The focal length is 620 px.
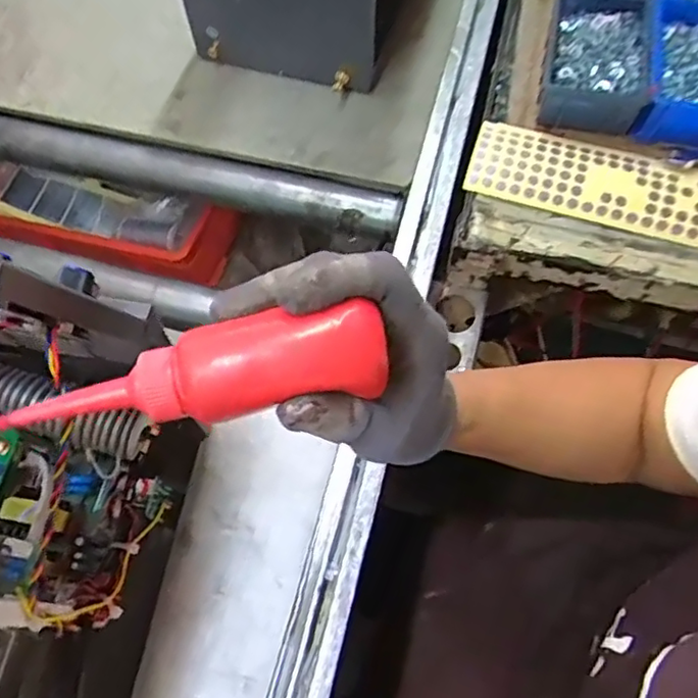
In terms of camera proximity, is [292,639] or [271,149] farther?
[271,149]

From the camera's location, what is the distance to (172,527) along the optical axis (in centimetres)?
47.5

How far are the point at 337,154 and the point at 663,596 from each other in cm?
50.7

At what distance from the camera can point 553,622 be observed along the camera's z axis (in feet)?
1.84

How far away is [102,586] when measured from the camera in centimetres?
40.0

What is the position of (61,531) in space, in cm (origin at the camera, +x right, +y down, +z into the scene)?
(-21.4, 13.5, 45.8)

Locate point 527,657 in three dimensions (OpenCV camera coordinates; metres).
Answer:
(0.153, 0.267, 0.556)

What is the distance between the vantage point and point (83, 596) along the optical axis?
0.39 meters

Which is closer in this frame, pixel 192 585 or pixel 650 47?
pixel 192 585

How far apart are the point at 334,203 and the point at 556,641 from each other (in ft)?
1.47

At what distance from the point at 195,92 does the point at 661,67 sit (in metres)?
0.48

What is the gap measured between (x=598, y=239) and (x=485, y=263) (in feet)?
0.34

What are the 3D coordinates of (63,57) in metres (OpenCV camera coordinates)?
(-0.313, -0.320, 0.659)

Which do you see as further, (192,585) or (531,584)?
(531,584)

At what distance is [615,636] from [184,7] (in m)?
0.66

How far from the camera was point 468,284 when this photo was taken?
611mm

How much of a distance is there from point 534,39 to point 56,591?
0.69 m

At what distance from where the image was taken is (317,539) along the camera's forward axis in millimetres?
480

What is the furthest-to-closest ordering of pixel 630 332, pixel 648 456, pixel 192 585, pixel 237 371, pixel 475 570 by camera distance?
pixel 630 332 → pixel 475 570 → pixel 192 585 → pixel 648 456 → pixel 237 371

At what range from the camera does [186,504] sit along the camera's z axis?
483 mm

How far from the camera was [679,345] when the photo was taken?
1.00 metres

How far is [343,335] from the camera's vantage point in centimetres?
24.6

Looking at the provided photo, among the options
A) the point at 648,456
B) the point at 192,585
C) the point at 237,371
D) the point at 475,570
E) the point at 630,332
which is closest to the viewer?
the point at 237,371
